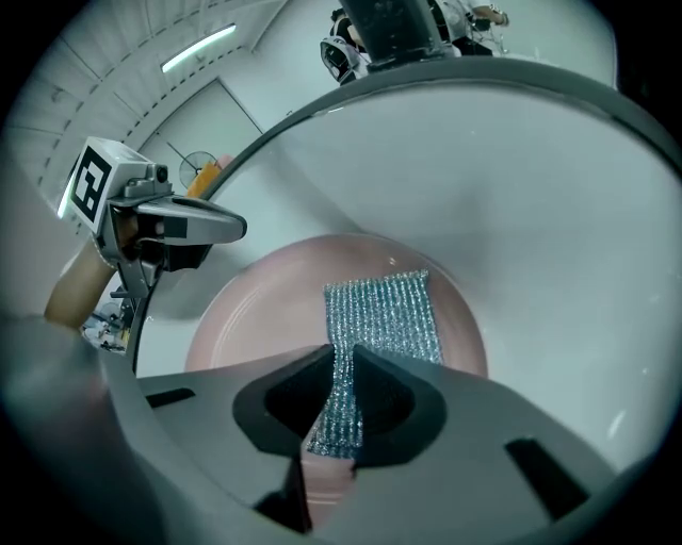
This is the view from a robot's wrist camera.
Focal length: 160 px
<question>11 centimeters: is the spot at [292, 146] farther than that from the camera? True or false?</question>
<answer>true</answer>
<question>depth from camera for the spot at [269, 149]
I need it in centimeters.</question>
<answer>19.3 centimeters</answer>
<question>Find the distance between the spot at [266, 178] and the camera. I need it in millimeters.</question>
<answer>209 millimeters</answer>
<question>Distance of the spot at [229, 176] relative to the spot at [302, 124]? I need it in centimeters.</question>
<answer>15.0 centimeters</answer>
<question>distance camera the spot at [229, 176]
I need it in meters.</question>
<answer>0.201 meters</answer>
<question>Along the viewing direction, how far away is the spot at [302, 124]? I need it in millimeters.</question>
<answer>132 millimeters</answer>
